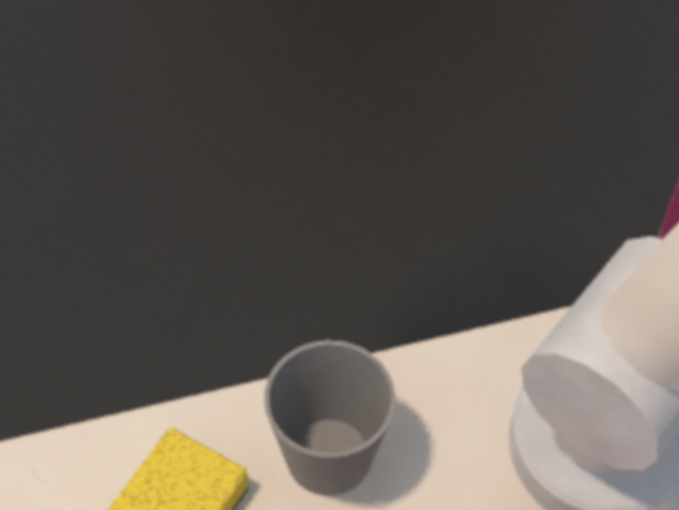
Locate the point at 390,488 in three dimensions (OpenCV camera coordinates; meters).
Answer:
(0.035, 0.161, 0.998)

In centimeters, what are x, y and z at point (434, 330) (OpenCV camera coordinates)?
(13.3, 10.5, 202.8)

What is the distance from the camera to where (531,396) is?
915 mm

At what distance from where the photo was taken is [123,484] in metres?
1.00

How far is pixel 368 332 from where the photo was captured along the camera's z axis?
6.643ft

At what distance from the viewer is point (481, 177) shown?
7.131 feet

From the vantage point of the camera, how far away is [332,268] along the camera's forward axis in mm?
2082

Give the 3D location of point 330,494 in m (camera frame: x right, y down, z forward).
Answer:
(-0.006, 0.163, 0.992)

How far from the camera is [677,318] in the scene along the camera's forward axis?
781 millimetres

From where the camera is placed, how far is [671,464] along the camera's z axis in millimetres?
971

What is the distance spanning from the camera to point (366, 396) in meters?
0.98

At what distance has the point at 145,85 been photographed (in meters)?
2.26
